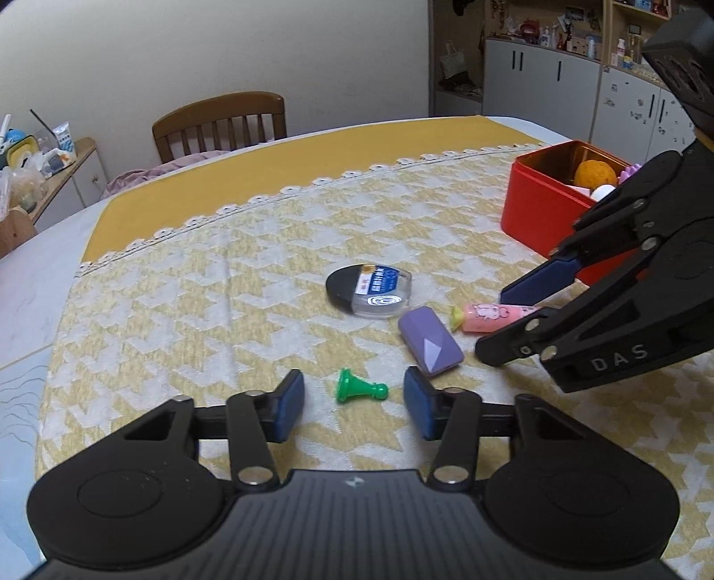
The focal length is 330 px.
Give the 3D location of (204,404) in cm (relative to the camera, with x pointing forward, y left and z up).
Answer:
(16.2, 8.1, -5.8)

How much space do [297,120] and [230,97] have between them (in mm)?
296

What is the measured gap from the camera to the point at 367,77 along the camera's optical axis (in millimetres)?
1059

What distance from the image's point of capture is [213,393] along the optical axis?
0.168m

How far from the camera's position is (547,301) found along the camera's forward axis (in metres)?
0.203

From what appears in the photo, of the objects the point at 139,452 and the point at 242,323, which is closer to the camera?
the point at 139,452

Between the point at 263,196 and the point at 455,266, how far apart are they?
206 millimetres

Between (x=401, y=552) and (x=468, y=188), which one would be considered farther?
(x=468, y=188)

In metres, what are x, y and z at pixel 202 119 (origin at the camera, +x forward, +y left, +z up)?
(0.863, 0.472, 0.557)

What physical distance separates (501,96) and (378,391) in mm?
2700

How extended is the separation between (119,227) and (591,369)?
1.433 ft

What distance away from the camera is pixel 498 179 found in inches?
13.49

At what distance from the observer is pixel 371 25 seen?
92.0 centimetres

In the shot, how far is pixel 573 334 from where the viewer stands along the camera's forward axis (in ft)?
0.320

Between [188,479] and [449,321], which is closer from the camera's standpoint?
[188,479]

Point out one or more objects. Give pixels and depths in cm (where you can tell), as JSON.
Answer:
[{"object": "black-and-clear case", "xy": [369, 297]}, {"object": "wooden chair", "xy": [219, 122], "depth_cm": 89.9}, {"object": "purple block", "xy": [429, 347], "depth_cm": 16.8}, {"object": "green pawn", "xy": [359, 389], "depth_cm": 15.9}]

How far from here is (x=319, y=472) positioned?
2.39 inches

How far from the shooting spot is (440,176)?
0.345m
